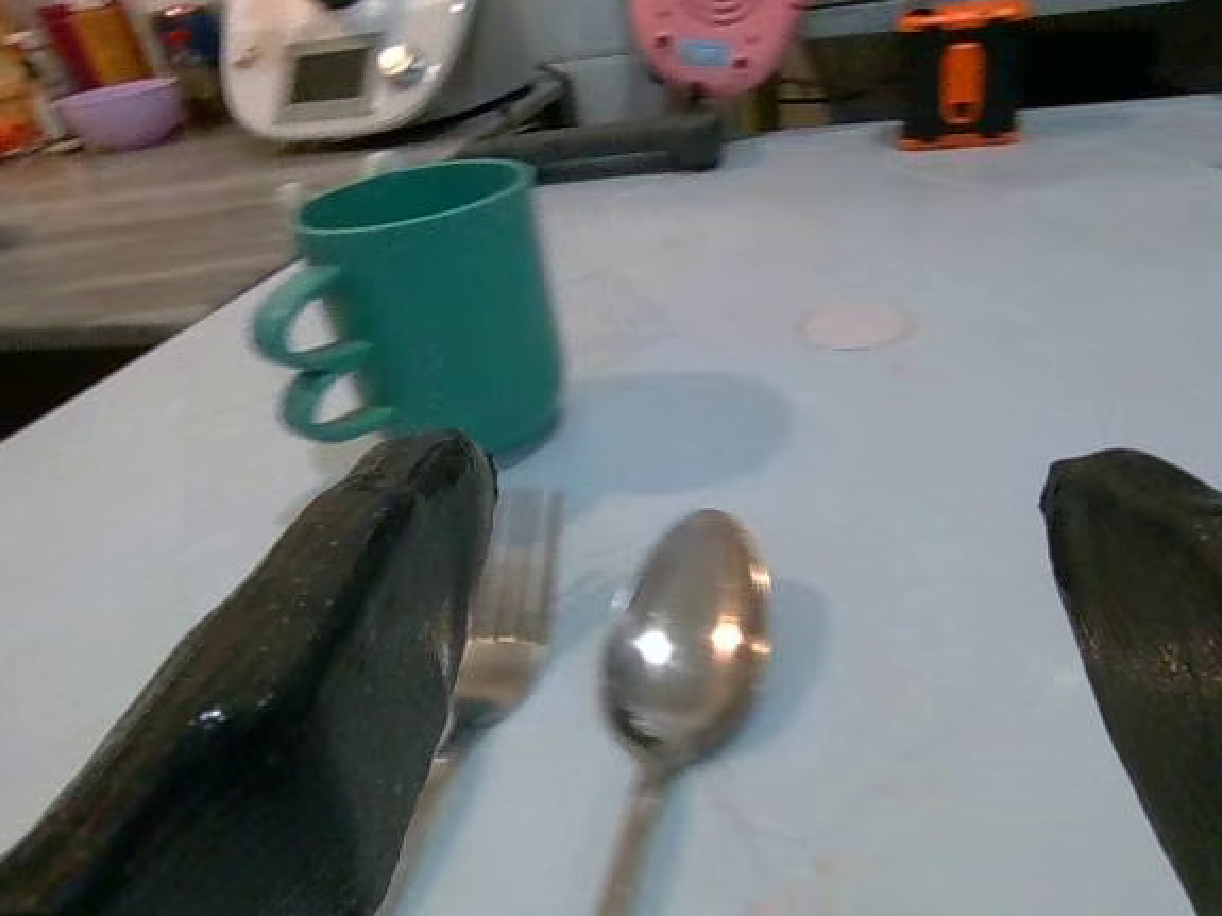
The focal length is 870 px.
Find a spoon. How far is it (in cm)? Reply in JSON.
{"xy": [687, 651], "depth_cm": 19.7}
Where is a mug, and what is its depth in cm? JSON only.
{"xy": [421, 258], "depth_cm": 25.8}
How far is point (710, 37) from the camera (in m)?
0.637
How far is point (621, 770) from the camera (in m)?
0.196
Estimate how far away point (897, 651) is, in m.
0.214
